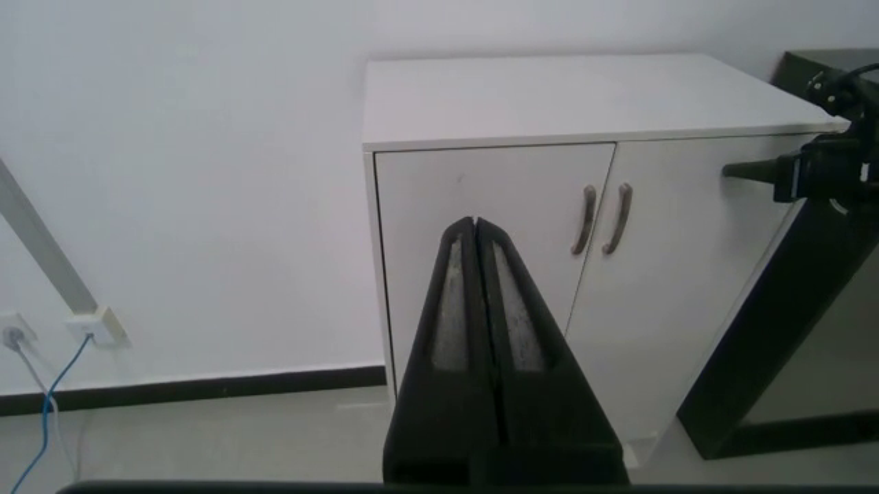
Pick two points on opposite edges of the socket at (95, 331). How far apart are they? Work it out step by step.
Actual size ≈ 9.2 cm
Opposite edges: (75, 338), (120, 323)
Size in the image = √((120 − 75)² + (338 − 323)²) = 47 px
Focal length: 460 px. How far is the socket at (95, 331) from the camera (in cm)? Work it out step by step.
Depth = focal length × actual size ÷ size in the image = 460 × 9.2 ÷ 47 = 90.0 cm
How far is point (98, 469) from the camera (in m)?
0.959
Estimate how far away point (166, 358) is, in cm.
100.6
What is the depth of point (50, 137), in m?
0.679
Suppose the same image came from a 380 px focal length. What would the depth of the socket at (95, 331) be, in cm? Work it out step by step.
Depth = focal length × actual size ÷ size in the image = 380 × 9.2 ÷ 47 = 74.4 cm
